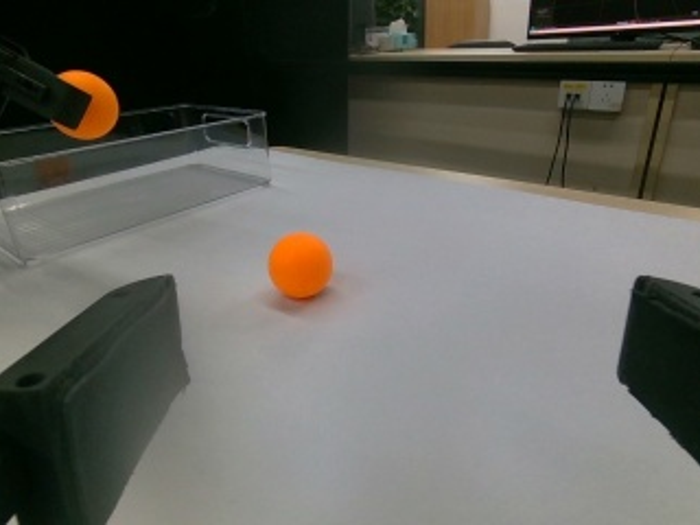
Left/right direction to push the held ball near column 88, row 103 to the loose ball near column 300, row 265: right.
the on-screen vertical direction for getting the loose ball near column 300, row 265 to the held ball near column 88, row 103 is up
